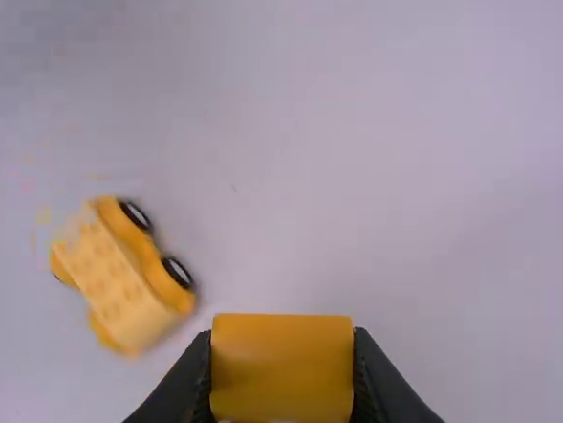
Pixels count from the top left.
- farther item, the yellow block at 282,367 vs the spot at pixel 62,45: the spot at pixel 62,45
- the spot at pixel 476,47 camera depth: 26 centimeters
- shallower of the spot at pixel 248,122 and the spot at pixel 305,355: the spot at pixel 305,355
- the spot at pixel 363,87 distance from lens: 26 centimeters
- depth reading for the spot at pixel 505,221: 23 centimeters
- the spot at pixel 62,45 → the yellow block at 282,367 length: 31 centimeters
